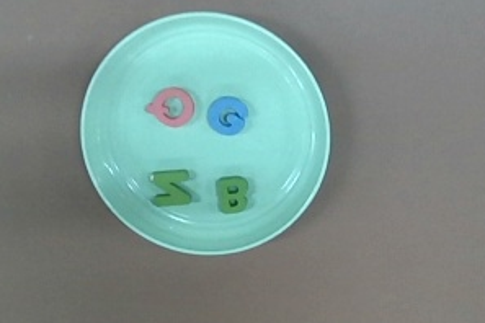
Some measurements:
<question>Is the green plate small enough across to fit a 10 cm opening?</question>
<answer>nope</answer>
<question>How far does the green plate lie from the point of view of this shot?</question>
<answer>approximately 52.3 cm</answer>
